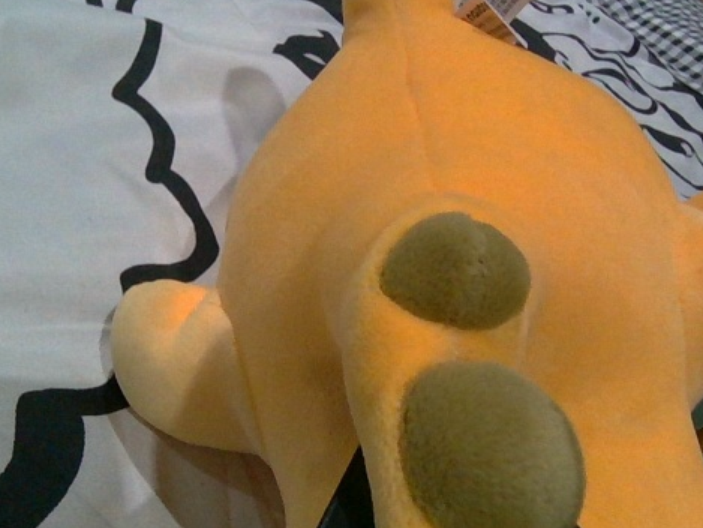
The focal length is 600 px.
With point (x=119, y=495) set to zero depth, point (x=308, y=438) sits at -3.7 centimeters.
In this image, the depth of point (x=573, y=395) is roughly 9.9 centimeters.
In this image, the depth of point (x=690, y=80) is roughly 68.9 centimeters.
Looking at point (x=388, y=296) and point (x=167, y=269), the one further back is point (x=167, y=269).
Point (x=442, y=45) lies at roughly 14.1 centimeters from the camera.
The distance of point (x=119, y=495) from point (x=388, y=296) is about 10.4 centimeters.
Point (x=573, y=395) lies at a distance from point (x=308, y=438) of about 4.6 centimeters.
